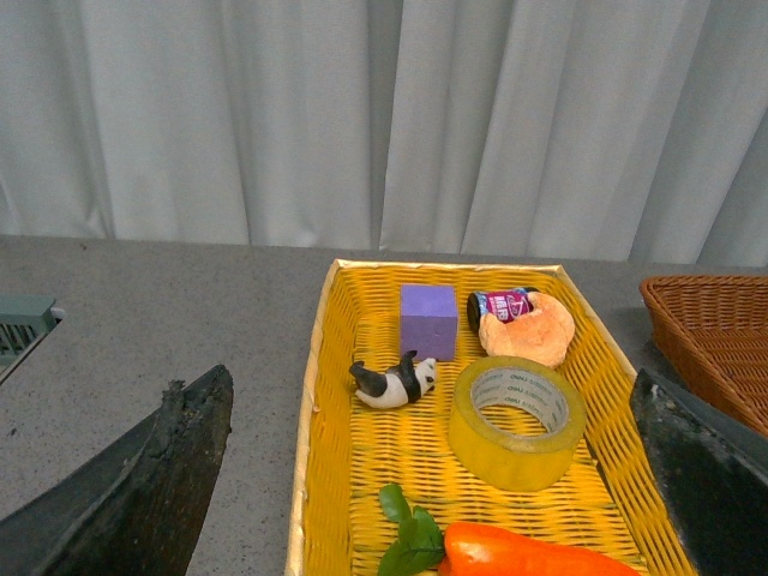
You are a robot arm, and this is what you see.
gripper lateral delta to the tape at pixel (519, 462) ... 92 mm right
the tape up/down offset (gripper frame) ... 222 mm down
depth at the tape ... 360 mm
